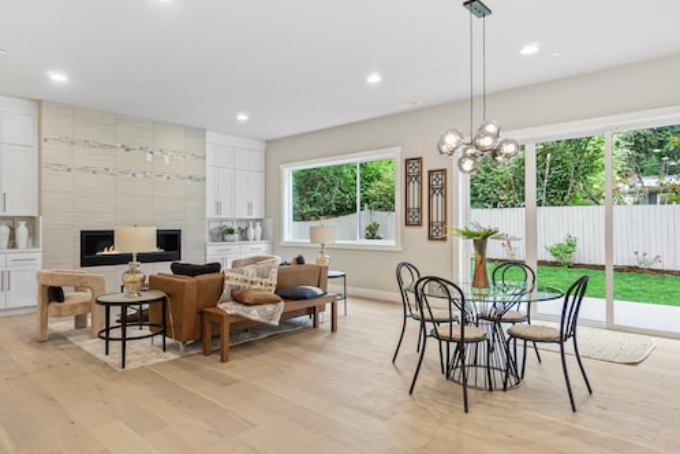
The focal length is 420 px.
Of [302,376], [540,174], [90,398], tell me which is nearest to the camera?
[90,398]

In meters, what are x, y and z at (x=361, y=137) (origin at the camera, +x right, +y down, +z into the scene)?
(0.35, -1.53, 7.24)

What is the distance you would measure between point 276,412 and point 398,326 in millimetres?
2631

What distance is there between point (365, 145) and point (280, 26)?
359 cm

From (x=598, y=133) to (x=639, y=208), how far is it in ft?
3.17

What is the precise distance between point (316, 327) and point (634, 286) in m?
3.63

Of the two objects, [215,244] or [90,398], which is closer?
[90,398]

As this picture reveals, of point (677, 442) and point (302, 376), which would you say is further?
point (302, 376)

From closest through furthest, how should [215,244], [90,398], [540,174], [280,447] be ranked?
[280,447] < [90,398] < [540,174] < [215,244]

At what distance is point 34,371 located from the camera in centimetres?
339

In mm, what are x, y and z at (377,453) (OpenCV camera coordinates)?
(198, 1213, 2261)

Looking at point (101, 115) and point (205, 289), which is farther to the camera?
point (101, 115)

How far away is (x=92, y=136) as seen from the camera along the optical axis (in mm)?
6211

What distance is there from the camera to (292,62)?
4550mm

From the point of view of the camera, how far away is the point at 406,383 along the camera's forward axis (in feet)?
10.7

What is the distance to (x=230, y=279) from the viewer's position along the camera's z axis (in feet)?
13.6

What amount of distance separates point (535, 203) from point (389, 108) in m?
2.48

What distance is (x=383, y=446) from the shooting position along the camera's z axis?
7.64 ft

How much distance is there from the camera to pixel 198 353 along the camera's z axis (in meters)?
3.94

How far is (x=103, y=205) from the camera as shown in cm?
629

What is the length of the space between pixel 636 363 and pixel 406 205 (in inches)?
141

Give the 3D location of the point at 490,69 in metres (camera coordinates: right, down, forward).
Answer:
(1.68, -1.76, 4.80)

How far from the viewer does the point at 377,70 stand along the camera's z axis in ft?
15.8
